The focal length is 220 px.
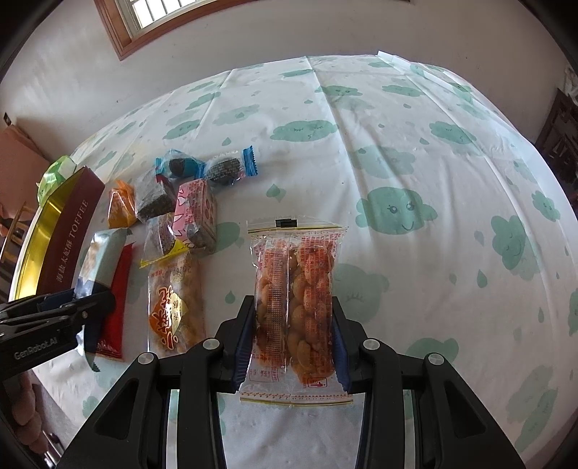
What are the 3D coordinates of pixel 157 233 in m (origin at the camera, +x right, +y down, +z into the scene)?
(-0.101, -0.009, 0.148)

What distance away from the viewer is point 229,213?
0.17 m

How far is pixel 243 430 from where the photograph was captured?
97 millimetres

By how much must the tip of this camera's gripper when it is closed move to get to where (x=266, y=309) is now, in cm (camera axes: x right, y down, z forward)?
(-1.2, -0.5, -2.5)

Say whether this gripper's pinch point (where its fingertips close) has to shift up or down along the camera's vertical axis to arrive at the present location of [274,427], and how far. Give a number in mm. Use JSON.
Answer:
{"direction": "down", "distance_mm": 70}

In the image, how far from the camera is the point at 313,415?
0.10 m

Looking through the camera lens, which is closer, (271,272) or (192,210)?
(271,272)

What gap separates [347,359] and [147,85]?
1498 millimetres

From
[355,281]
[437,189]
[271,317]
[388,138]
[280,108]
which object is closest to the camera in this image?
[271,317]

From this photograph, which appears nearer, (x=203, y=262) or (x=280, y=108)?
(x=203, y=262)

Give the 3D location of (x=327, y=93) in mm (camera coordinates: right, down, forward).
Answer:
(52, -210, 256)

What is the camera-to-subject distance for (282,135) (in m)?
0.21

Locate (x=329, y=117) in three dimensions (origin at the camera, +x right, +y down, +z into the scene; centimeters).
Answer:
(4.5, -14.6, 22.3)

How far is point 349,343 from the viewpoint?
0.252 ft

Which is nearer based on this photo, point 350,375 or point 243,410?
point 350,375

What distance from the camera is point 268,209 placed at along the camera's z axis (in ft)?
0.56

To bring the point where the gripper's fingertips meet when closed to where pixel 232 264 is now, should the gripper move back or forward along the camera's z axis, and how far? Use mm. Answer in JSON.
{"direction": "forward", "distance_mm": 23}

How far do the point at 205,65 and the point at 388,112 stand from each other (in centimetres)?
111.7

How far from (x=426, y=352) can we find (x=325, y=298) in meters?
0.08

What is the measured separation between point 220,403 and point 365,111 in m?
0.31

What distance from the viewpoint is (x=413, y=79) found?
0.27m

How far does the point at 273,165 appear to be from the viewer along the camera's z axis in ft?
0.64

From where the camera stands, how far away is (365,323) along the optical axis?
120 millimetres

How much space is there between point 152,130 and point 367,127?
0.35 m

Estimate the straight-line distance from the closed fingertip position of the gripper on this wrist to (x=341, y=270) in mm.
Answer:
38

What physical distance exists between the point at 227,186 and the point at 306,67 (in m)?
0.34

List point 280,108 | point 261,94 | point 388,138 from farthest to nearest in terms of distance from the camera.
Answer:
1. point 261,94
2. point 280,108
3. point 388,138
